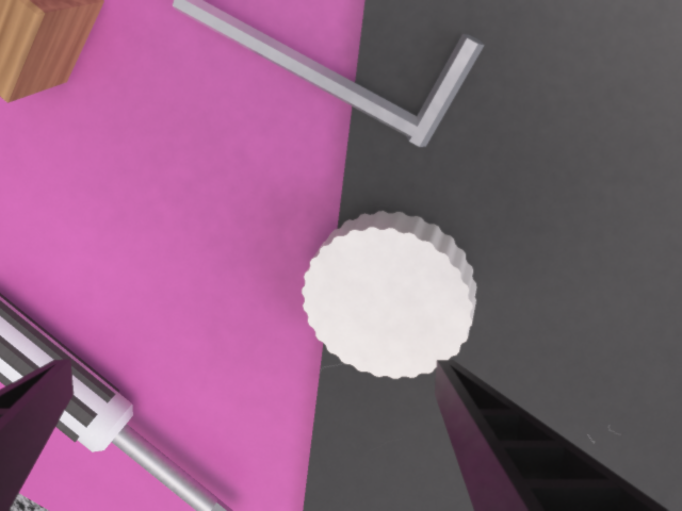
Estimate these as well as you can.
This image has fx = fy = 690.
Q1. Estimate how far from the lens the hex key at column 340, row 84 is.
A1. 17.8 centimetres, roughly.

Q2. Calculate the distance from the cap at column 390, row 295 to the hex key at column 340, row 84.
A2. Around 5.9 centimetres, point to point.

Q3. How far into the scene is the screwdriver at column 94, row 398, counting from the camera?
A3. Somewhere near 24.4 centimetres.

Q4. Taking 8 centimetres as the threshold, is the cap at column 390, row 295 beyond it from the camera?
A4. Yes.

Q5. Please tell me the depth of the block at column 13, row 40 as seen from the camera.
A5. It's roughly 17.3 centimetres from the lens.

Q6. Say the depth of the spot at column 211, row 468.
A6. Roughly 26.5 centimetres from the viewpoint.

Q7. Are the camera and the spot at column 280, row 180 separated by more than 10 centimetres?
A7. Yes.

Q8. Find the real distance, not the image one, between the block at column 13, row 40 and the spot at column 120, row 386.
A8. It comes to 13.7 centimetres.

